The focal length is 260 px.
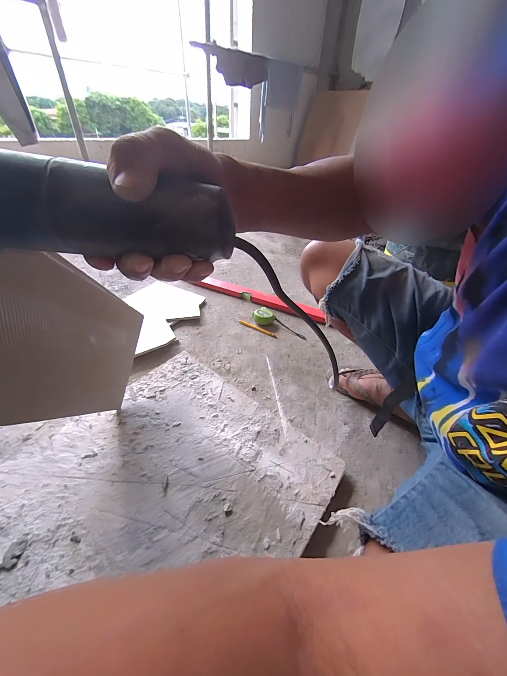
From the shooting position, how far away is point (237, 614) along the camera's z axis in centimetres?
9.2

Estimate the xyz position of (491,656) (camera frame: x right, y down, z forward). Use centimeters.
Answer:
(6.6, 8.9, 7.3)

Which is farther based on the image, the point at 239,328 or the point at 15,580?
the point at 239,328

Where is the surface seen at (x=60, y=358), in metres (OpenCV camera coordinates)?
(-0.263, 0.028, 0.359)

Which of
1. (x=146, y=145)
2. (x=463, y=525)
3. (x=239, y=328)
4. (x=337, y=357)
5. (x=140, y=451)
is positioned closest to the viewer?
(x=146, y=145)

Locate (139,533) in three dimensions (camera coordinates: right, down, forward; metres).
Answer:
(-0.173, 0.298, 0.401)

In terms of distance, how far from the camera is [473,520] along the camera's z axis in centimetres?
18.5

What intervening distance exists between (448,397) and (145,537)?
453 millimetres

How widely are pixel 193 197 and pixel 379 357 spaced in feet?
1.353

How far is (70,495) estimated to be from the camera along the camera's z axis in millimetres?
440

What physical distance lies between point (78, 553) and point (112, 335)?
1.105 ft

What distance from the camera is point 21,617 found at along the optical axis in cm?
8.6

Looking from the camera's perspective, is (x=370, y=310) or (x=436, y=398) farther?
(x=370, y=310)

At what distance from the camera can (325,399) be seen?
0.640 meters

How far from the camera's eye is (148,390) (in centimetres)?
61.2

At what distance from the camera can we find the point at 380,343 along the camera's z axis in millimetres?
451

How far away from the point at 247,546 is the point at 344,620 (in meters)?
0.367

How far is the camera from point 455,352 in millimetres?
245

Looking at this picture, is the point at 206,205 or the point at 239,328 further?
the point at 239,328

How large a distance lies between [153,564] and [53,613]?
376 mm

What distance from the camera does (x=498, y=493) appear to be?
0.208 m

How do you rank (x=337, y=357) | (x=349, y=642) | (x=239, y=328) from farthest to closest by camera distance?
(x=239, y=328)
(x=337, y=357)
(x=349, y=642)

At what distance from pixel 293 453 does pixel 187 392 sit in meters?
0.271
